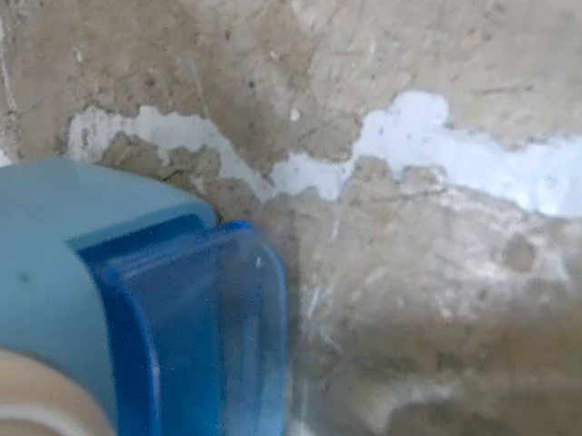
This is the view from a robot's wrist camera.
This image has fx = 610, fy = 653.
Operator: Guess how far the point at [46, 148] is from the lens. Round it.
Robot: 15 cm.
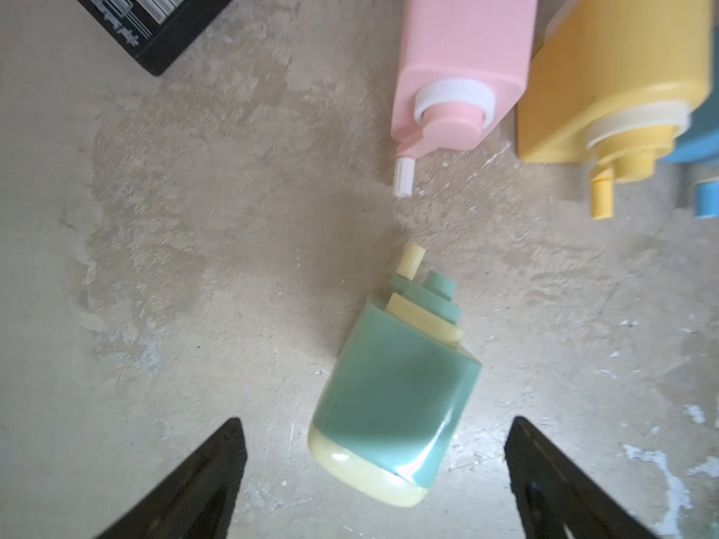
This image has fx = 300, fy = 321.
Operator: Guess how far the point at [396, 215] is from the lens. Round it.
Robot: 19 cm.
